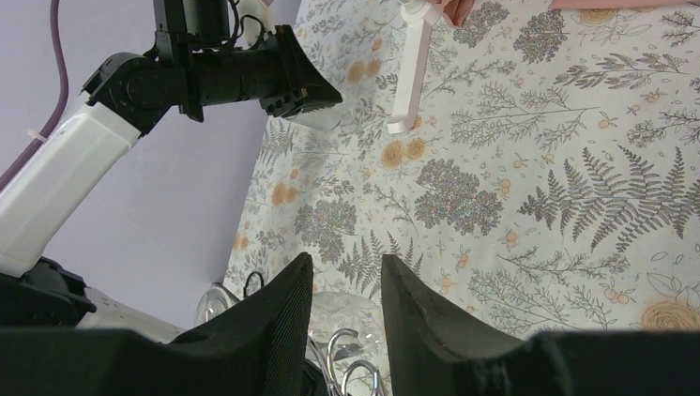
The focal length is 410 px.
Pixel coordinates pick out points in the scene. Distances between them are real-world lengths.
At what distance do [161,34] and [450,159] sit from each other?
35.1cm

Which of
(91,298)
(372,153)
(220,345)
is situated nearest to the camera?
(220,345)

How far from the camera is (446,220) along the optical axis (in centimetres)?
49.8

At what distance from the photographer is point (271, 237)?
2.510 feet

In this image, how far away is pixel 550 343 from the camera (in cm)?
3.3

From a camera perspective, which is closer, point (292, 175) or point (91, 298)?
point (91, 298)

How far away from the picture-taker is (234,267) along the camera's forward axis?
0.845 meters

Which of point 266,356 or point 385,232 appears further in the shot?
point 385,232

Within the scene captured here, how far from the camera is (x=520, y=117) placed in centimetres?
45.5

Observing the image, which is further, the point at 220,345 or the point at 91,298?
the point at 91,298

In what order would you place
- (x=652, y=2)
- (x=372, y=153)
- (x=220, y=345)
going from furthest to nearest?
(x=372, y=153)
(x=652, y=2)
(x=220, y=345)

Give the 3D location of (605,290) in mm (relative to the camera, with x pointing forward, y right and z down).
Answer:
(362, 231, 84)

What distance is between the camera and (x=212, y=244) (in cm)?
87.9

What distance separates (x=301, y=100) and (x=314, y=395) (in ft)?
1.373

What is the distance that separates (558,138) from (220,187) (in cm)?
66.6

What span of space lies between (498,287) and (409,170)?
198 millimetres

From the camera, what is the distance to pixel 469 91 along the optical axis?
0.511 m

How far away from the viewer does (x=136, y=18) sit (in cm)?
71.5

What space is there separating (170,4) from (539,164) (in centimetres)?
40.7

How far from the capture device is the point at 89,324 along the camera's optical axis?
16.71 inches

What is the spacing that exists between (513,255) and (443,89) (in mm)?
239

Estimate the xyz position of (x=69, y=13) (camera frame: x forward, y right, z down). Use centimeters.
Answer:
(65.4, -45.0, -29.6)

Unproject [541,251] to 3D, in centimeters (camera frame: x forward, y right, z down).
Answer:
(40.9, 19.5, 5.5)
